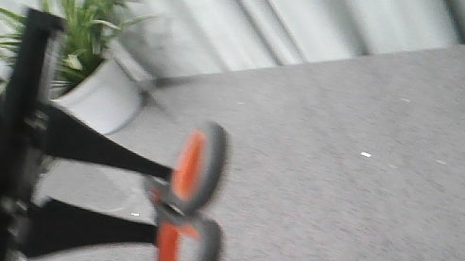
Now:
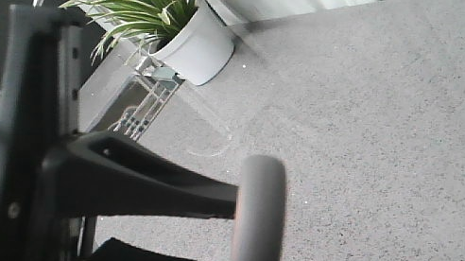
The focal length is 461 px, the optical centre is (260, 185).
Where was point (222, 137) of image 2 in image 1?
[129, 184]
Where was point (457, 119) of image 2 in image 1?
[347, 163]
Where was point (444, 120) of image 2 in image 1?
[337, 164]
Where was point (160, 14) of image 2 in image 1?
[65, 60]
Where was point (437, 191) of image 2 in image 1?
[333, 224]
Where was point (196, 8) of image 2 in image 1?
[103, 59]
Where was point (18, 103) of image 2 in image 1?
moved
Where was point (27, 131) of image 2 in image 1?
moved
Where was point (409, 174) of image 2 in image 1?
[309, 210]
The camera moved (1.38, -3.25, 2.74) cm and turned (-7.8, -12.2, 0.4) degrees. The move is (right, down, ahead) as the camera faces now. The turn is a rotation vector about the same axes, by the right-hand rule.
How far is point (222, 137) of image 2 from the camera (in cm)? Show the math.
In image 1: (129, 184)
Lens distortion: small
Without the rotation = (129, 184) rotated by (7.8, 12.2, -0.4) degrees = (230, 122)
Parallax in y = 122 - 137 = -15 px
Pixels from centre = 122 - 185 = -63 px
Depth = (focal length * move down - pixels from centre * move ahead) / parallax = (461 * (-3.25) - (-63) * 2.74) / (-15) = (-1498.25 - (-172.62)) / (-15) = -1325.63 / (-15) = 88.4 cm
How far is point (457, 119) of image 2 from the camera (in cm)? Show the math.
In image 1: (347, 163)
Lens distortion: small
Without the rotation = (347, 163) rotated by (7.8, 12.2, -0.4) degrees = (457, 94)
Parallax in y = 94 - 119 = -25 px
Pixels from centre = 94 - 185 = -91 px
Depth = (focal length * move down - pixels from centre * move ahead) / parallax = (461 * (-3.25) - (-91) * 2.74) / (-25) = (-1498.25 - (-249.34)) / (-25) = -1248.91 / (-25) = 50.0 cm
